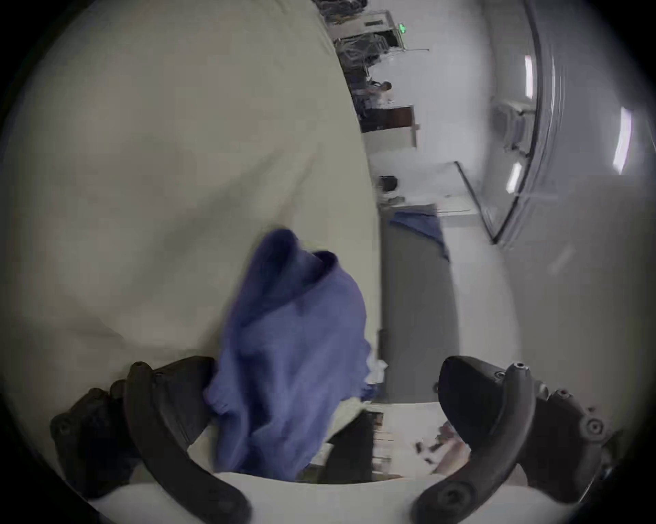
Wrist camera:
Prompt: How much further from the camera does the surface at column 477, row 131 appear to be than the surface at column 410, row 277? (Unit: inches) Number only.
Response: 137.6

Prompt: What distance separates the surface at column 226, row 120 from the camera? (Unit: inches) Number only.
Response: 4.6

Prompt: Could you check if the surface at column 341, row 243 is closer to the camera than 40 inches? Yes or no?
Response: yes

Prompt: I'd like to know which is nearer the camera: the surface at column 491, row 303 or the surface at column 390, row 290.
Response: surface at column 390, row 290

